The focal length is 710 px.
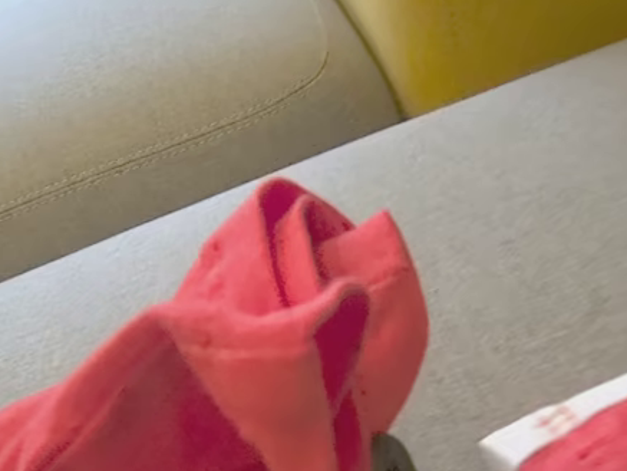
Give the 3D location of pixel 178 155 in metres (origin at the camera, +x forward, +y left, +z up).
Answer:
(0.497, 0.089, 0.051)

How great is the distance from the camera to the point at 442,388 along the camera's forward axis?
0.199 meters

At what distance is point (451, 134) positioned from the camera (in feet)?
1.067

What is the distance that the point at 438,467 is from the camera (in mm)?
178

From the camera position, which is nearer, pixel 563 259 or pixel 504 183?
pixel 563 259

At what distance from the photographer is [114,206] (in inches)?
19.47

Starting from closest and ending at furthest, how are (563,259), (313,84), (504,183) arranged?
(563,259), (504,183), (313,84)

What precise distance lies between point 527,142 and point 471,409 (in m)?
0.141

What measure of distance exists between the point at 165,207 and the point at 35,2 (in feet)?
1.134

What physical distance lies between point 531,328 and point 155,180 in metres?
0.339

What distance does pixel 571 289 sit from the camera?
217 mm

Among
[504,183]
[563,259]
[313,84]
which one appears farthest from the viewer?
[313,84]

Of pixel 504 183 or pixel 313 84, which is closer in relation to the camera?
pixel 504 183

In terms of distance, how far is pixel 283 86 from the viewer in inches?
20.33

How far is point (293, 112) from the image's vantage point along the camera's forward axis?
51.0cm

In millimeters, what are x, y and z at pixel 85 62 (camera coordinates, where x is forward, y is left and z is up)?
(570, 169, 124)

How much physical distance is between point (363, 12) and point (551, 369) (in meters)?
0.431

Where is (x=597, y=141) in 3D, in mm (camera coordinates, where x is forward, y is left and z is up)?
(282, -109, 35)

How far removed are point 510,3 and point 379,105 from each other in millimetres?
113

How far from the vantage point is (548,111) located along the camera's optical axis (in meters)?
0.315

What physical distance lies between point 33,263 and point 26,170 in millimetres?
62

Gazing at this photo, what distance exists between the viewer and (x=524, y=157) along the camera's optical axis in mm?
286
